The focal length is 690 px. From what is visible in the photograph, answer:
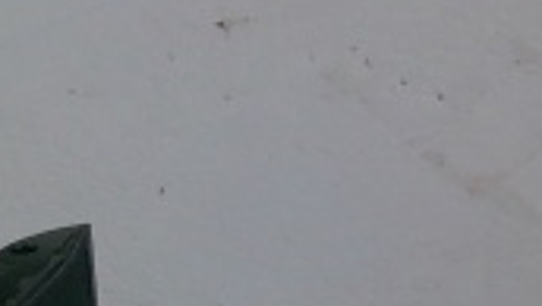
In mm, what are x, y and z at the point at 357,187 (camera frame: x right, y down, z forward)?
(27, 11, 215)

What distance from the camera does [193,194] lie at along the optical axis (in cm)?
21.2

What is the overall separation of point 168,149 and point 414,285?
9.1 cm

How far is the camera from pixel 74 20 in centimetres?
27.8

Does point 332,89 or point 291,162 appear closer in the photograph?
point 291,162

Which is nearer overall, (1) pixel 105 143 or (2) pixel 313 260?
(2) pixel 313 260

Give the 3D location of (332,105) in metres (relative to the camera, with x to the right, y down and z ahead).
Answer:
(0.022, -0.016, 0.243)

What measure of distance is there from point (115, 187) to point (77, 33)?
0.085m

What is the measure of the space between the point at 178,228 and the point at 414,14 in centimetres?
14.2

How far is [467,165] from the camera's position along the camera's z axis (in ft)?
0.732

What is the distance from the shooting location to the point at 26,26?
274 millimetres

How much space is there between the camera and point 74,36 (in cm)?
27.0

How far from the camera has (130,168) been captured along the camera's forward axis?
22.0cm

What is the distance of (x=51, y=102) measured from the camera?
0.794 feet

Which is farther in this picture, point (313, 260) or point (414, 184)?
point (414, 184)

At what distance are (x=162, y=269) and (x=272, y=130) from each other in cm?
6.6

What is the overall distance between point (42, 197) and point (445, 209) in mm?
124

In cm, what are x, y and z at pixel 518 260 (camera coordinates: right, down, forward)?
(7.2, 3.1, 19.5)

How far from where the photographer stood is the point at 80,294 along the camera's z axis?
0.308 feet

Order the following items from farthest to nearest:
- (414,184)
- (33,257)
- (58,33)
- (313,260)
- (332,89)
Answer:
(58,33) > (332,89) > (414,184) > (313,260) > (33,257)

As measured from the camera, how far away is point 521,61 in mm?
263

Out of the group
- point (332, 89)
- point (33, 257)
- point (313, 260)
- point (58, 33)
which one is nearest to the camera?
point (33, 257)
